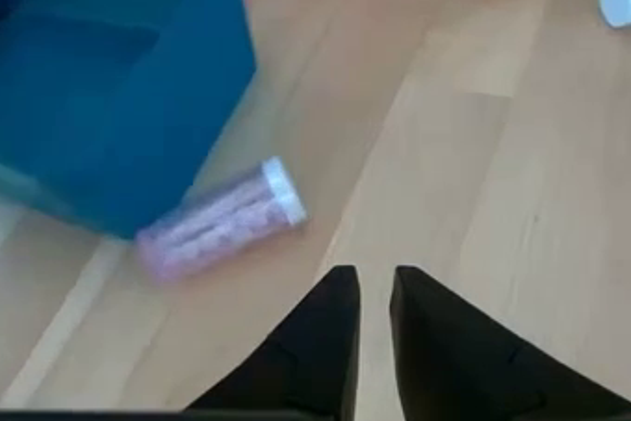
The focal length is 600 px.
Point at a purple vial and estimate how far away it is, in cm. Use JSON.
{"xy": [219, 217], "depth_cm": 22.1}
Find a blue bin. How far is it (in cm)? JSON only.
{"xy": [15, 63], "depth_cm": 32.0}
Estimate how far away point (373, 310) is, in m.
0.212
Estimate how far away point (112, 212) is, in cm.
21.9
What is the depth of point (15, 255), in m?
0.259
